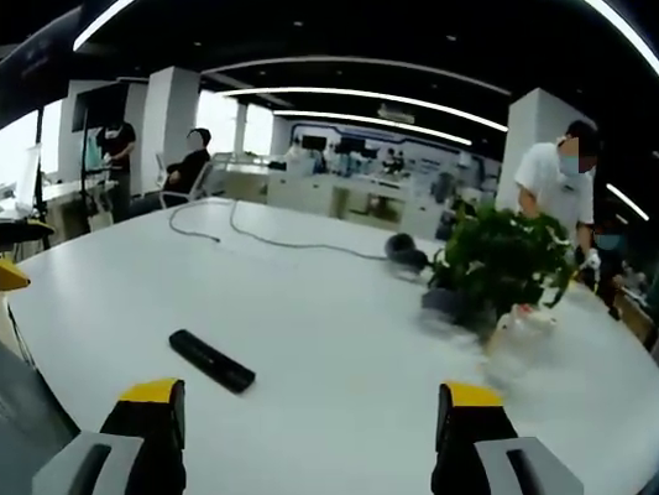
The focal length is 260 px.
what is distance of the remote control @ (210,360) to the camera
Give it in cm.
I'd estimate 30 cm.
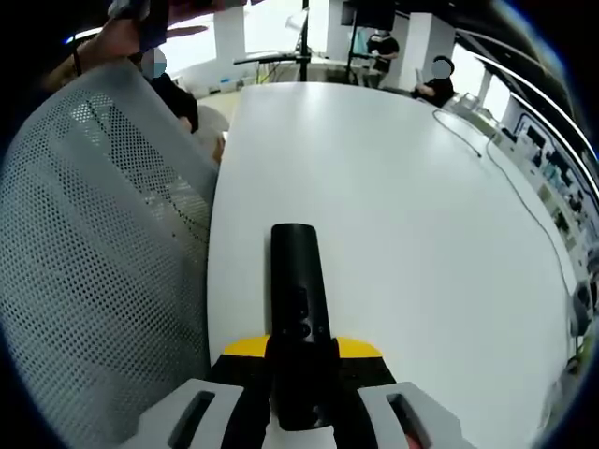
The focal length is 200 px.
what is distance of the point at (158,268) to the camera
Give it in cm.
I'd estimate 13 cm.
